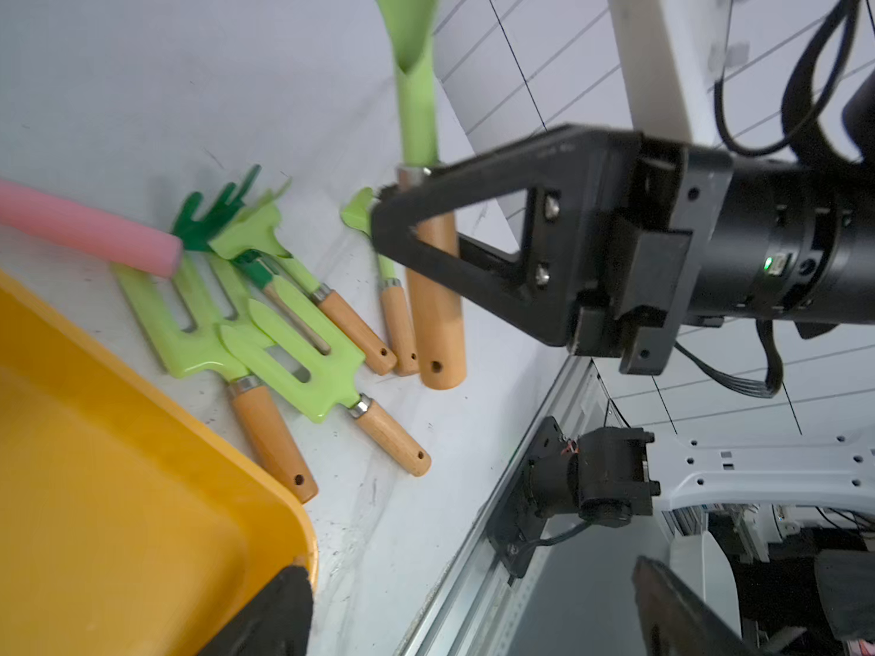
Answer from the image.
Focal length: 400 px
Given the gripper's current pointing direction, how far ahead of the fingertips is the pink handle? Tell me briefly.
Around 151 mm to go.
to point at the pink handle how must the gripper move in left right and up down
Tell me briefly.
I'd say 214 mm to the left and 55 mm up.
